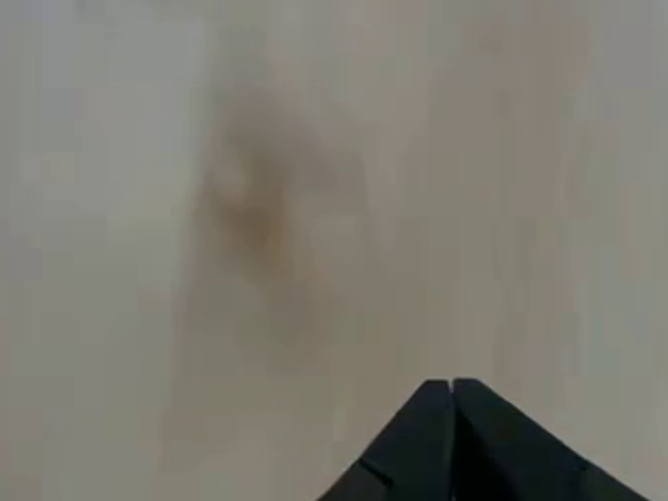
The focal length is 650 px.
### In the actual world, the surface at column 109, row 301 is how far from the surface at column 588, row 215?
~14.0 cm.

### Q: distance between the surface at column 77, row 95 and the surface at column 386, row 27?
~8.4 cm.

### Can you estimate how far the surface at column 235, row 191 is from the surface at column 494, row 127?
~7.6 cm.

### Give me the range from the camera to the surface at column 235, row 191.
~17.9 cm.

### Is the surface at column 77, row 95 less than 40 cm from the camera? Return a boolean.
True

